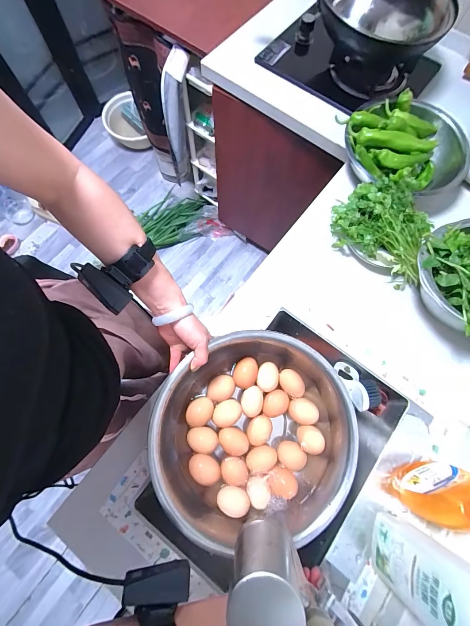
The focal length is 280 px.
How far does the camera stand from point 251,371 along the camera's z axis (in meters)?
0.53

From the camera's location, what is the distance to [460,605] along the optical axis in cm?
31.6

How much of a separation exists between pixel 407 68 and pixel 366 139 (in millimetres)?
374

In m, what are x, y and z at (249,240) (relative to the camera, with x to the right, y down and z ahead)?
(0.076, -0.375, 1.455)

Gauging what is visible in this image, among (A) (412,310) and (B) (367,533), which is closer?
(B) (367,533)

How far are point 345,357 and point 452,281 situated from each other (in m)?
0.23

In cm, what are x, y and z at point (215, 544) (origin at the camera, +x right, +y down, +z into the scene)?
(-2.8, 33.4, 40.8)

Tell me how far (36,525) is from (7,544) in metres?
0.13

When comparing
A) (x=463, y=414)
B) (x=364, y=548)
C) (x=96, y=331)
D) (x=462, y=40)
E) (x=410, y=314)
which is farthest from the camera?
(x=462, y=40)

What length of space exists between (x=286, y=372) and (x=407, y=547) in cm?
30.0

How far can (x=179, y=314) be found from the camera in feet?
1.35

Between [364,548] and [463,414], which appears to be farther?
[463,414]

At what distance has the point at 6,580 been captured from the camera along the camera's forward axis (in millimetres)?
1043

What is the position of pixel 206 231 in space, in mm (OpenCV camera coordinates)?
(-143, -416, 1440)

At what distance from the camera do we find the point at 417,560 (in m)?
0.38

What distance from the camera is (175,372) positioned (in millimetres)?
442

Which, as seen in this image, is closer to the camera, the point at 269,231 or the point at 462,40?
the point at 462,40

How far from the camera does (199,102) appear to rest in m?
1.11

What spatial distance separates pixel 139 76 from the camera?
1021 millimetres

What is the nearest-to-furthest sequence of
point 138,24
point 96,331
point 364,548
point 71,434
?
point 71,434 → point 96,331 → point 364,548 → point 138,24

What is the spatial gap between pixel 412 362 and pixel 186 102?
1084 mm

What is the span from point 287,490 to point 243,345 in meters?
0.26

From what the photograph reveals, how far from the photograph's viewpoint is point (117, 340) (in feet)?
1.40
